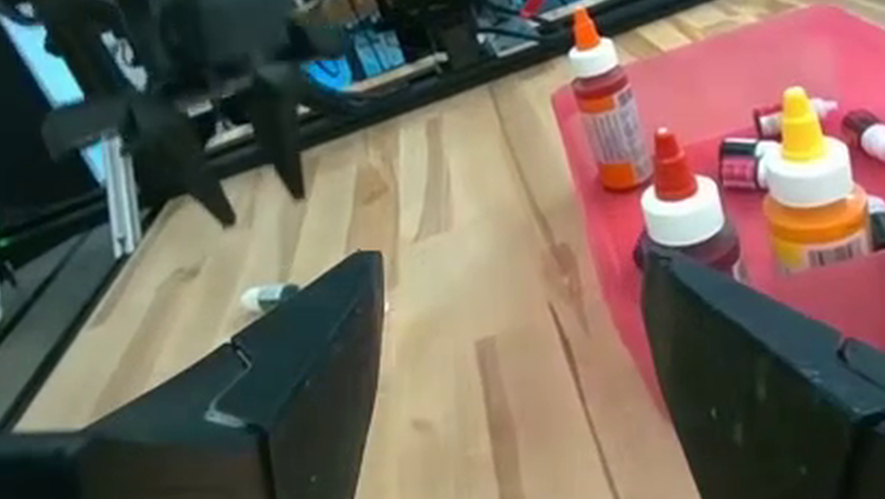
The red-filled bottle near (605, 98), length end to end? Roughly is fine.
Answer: around 12 cm
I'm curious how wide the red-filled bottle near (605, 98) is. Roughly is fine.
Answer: around 3 cm
